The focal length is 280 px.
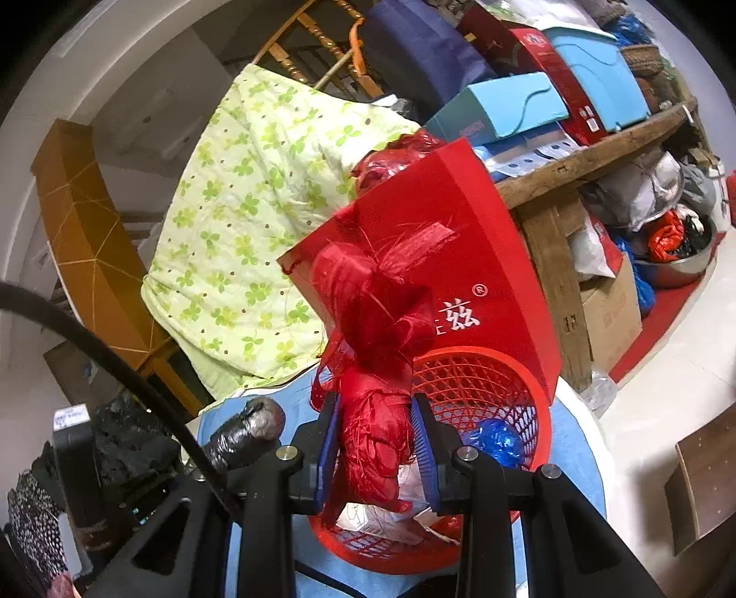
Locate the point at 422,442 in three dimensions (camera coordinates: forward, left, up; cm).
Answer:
(9.4, -1.8, -4.2)

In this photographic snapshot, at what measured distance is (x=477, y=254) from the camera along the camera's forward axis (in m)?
0.234

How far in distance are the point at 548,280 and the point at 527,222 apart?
120mm

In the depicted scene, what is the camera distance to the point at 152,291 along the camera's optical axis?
1.105 metres

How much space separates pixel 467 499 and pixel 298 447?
54 millimetres

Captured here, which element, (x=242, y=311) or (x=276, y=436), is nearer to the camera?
(x=276, y=436)

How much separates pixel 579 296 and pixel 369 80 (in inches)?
51.46

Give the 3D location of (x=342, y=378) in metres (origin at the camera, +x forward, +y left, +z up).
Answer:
(0.125, 0.014, -0.025)

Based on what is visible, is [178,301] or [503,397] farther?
[178,301]

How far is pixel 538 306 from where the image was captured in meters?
0.284

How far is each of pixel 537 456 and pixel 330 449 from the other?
0.147 meters

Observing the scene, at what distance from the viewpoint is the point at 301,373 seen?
101.0 cm

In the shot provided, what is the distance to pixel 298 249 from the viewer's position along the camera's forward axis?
310 mm

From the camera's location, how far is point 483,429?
10.67 inches

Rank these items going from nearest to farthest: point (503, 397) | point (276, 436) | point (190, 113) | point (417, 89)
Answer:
1. point (276, 436)
2. point (503, 397)
3. point (417, 89)
4. point (190, 113)

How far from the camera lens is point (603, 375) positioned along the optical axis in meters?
0.547

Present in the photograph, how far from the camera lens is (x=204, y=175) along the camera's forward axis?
39.86 inches

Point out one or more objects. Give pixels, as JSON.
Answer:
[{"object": "wooden shelf", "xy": [593, 156]}]
